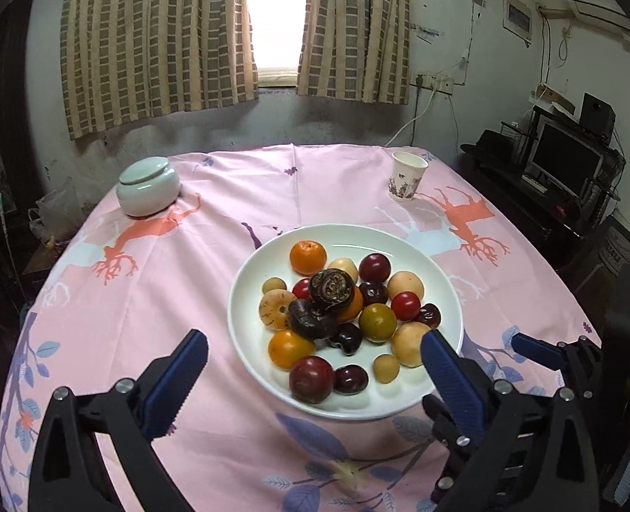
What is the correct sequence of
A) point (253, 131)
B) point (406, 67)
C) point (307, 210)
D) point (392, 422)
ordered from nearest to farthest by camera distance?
point (392, 422) → point (307, 210) → point (406, 67) → point (253, 131)

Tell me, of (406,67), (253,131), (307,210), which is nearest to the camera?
(307,210)

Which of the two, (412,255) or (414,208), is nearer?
(412,255)

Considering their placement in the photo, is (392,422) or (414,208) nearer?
(392,422)

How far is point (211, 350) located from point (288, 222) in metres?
0.242

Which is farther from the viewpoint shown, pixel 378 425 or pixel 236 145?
pixel 236 145

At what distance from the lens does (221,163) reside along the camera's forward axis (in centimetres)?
57.7

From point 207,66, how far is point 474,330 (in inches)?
43.12

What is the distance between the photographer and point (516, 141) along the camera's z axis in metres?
1.014

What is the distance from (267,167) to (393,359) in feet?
1.576

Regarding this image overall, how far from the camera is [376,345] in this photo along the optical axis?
0.259m

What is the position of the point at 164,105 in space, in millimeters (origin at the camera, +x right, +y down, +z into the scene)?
(-573, -573, 765)

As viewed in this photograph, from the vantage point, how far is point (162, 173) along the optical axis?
0.420 metres

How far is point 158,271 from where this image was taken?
1.060 feet

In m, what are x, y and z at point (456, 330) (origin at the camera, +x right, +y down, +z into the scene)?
(0.150, 0.079, 0.243)

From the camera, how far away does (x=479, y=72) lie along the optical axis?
912 millimetres

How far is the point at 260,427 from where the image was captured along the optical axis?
0.631ft

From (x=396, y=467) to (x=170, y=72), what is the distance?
119.9 centimetres

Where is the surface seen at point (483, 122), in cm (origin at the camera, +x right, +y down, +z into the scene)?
(92.5, -72.9, 109.0)

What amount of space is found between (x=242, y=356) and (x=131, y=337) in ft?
0.507

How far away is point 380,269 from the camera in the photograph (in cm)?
30.1

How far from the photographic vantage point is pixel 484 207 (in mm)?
469

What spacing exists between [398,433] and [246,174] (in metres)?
0.526
